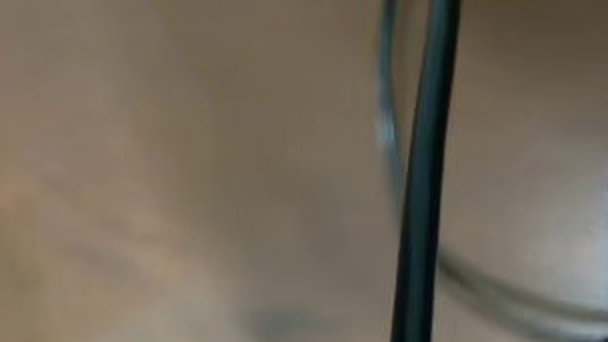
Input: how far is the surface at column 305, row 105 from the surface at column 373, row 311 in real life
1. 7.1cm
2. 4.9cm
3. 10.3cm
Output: 3.
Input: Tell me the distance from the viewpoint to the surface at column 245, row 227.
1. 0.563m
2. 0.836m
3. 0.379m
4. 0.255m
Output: 3.
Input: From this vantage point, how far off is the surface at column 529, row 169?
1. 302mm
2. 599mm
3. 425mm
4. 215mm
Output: 4.
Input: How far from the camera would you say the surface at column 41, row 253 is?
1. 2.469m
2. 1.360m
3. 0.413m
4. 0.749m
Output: 4.
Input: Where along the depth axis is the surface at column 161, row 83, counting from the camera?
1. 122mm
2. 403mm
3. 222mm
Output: 2.
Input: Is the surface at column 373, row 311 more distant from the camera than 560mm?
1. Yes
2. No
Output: 2.
